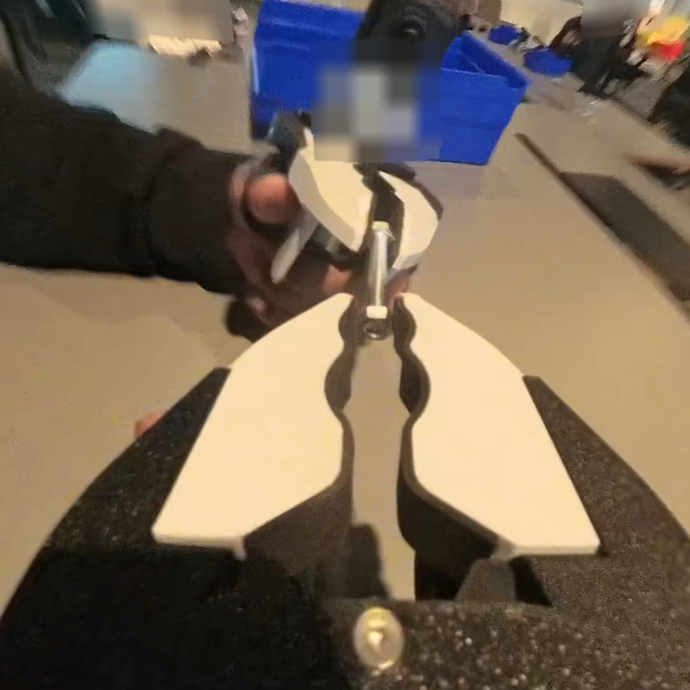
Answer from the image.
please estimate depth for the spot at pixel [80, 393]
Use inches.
9.6 inches.
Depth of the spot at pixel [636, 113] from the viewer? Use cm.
397.7 centimetres.
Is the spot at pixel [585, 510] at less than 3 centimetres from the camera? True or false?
False.
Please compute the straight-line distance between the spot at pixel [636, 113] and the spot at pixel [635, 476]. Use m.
5.296 metres.
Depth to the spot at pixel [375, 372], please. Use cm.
28.3 centimetres.
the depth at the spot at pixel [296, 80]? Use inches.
16.8 inches.
